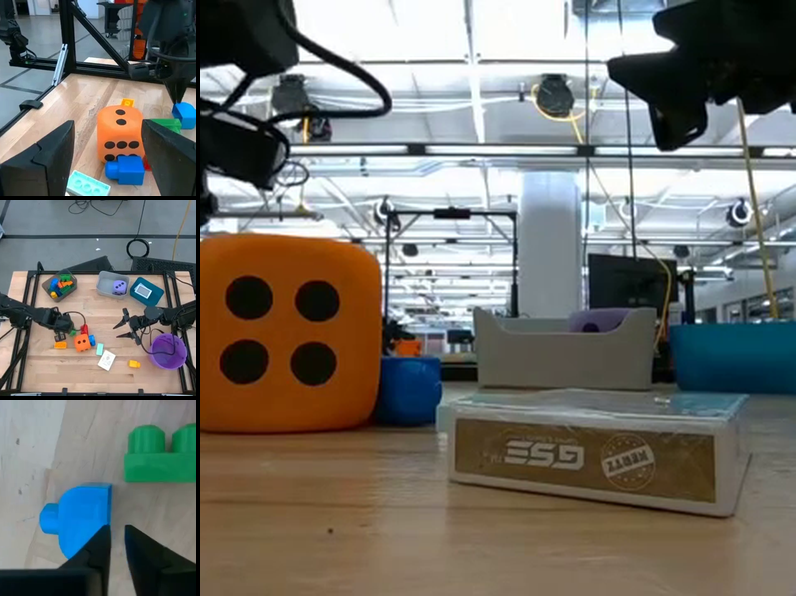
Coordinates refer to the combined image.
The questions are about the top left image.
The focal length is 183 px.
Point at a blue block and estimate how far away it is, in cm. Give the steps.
Position in the image: (187, 113)
Edge pixels: (178, 103), (195, 123)
Apparent size = √((195 − 178)² + (123 − 103)²) = 26 px
Actual size ≈ 5.4 cm
Depth = focal length × actual size ÷ apparent size = 183 × 5.4 ÷ 26 = 38.0 cm
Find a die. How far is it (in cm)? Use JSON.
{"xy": [120, 131], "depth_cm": 28.1}
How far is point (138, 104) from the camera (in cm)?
48.6
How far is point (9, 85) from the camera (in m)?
2.409
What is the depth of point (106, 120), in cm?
30.0
